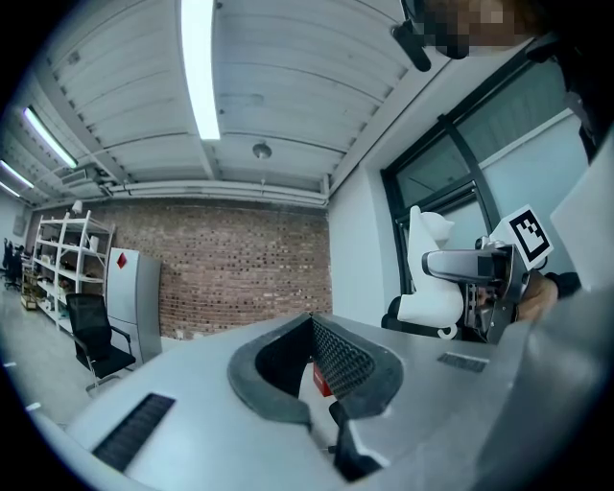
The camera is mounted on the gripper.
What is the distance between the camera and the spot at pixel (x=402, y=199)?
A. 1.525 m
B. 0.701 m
A. 1.525 m
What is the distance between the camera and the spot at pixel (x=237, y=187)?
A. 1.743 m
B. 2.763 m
A. 1.743 m
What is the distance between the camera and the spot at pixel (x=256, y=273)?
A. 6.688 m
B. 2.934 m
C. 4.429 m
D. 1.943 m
D. 1.943 m
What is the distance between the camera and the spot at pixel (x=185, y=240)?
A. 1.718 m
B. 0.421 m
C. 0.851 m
A. 1.718 m
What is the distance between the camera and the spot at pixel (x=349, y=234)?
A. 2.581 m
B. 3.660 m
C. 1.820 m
C. 1.820 m
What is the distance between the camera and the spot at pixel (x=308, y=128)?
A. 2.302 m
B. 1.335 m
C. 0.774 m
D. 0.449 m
B. 1.335 m
